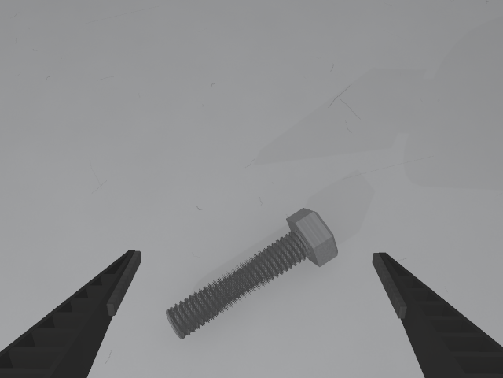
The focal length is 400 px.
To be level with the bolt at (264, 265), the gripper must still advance 2.3 centimeters.
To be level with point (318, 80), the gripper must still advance 11.6 centimeters.
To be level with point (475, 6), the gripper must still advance 14.9 centimeters.
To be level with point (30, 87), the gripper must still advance 12.3 centimeters.
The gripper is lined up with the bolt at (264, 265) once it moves 0.4 centimeters to the right and 2.0 centimeters down.
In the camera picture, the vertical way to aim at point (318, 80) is up.
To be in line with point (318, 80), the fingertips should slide 3.7 centimeters to the right.
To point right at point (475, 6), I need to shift 14.1 centimeters to the right and 9.5 centimeters up.
